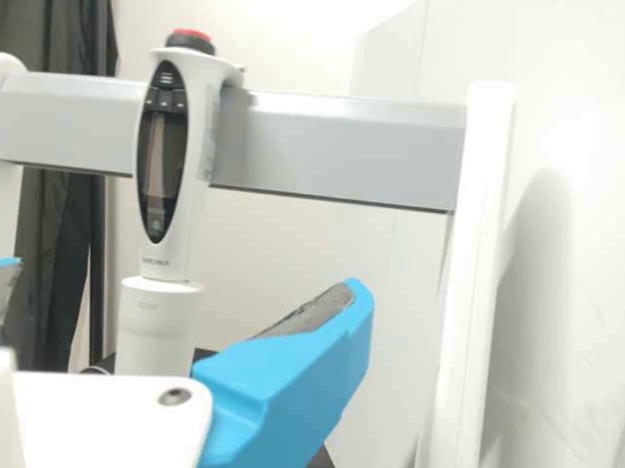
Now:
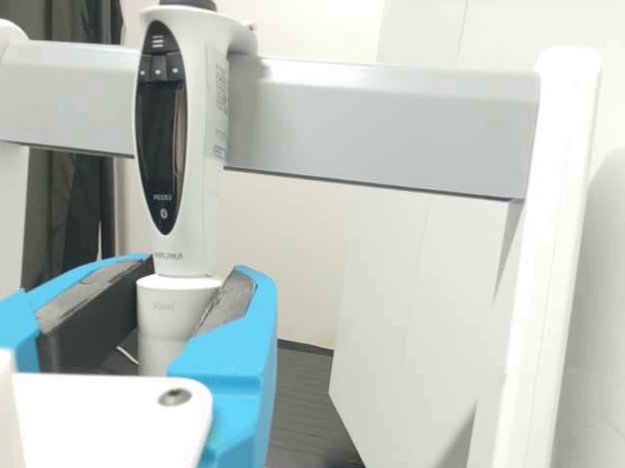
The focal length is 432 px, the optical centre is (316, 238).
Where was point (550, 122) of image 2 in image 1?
[474, 145]
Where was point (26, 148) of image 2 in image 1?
[20, 167]
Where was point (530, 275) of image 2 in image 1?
[460, 275]
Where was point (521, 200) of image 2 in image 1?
[453, 212]
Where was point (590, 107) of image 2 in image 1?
[507, 132]
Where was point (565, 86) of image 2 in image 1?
[486, 114]
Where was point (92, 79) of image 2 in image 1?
[83, 105]
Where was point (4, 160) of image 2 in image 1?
[1, 177]
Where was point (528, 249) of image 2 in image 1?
[458, 252]
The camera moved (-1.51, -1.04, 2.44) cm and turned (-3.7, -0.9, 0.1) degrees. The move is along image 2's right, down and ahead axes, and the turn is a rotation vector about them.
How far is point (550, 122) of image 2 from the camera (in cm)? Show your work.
Match in image 1: (474, 145)
Lens distortion: small
With the camera's turn undone = (474, 145) rotated by (3.7, 0.9, -0.1) degrees = (484, 114)
Shift in x = 484 − 550 = -66 px
Pixels from centre = 484 − 316 = 168 px
Depth = (focal length × move right − pixels from centre × move ahead) ÷ shift = (432 × (-1.51) − 168 × 2.44) ÷ (-66) = (-652.32 − 409.92) ÷ (-66) = -1062.24 ÷ (-66) = 16.1 cm
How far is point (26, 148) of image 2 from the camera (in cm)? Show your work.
Match in image 1: (20, 167)
Lens distortion: small
With the camera's turn undone = (20, 167) rotated by (3.7, 0.9, -0.1) degrees = (26, 139)
Shift in y = 139 − 148 = -9 px, too small to triangulate
Estimated depth ≈ 23.8 cm
